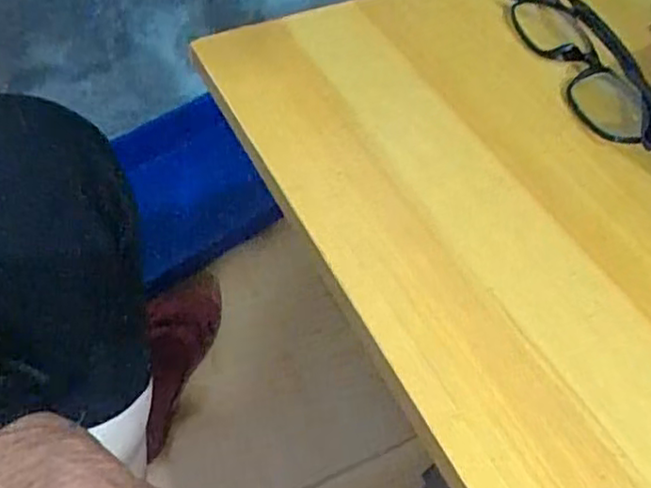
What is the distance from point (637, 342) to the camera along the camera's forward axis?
9.89 inches

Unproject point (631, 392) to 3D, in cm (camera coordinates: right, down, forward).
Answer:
(10.9, 5.3, 23.7)

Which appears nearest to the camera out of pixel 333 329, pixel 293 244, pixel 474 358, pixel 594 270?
pixel 474 358

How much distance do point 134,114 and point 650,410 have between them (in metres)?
0.99

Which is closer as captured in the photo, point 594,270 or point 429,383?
point 429,383

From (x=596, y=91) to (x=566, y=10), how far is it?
0.192 feet

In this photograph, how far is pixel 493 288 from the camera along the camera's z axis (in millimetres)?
268

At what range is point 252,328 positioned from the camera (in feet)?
2.88

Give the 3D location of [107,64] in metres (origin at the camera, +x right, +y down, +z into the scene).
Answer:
(-0.326, -0.269, 0.999)

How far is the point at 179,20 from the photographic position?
97.3 centimetres

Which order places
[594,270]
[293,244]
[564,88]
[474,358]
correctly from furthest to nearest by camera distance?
[293,244], [564,88], [594,270], [474,358]

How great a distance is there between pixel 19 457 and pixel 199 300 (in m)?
0.68

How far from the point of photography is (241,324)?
88.8cm

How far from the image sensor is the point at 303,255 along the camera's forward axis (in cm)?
90.1

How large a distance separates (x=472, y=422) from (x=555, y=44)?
225 mm

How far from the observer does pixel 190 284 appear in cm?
92.1

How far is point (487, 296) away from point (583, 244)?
0.05 m

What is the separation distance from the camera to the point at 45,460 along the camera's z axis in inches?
7.40

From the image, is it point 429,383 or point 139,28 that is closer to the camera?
point 429,383

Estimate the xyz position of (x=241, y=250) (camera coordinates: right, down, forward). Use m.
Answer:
(-0.117, 0.009, 0.925)

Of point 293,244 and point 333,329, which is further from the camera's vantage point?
point 293,244

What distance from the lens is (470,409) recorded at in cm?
23.4

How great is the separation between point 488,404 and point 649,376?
61 mm
